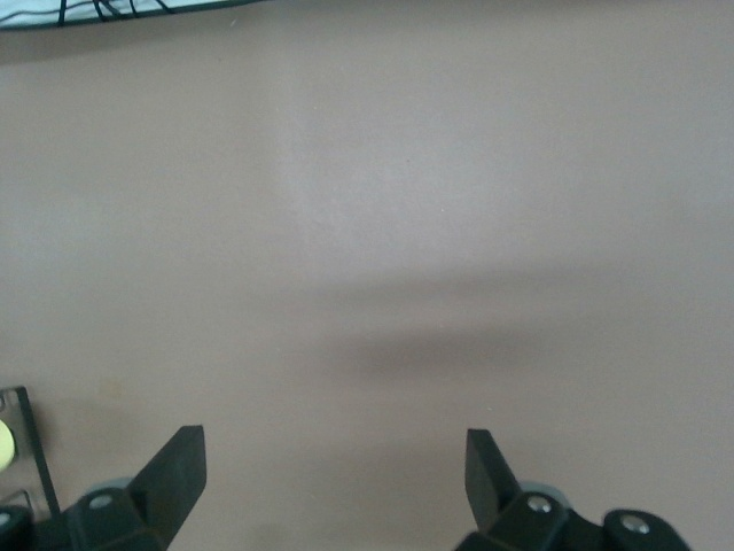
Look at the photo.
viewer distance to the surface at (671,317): 0.514 metres
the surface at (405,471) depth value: 0.562 metres
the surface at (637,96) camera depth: 0.492 metres
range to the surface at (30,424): 0.597 metres
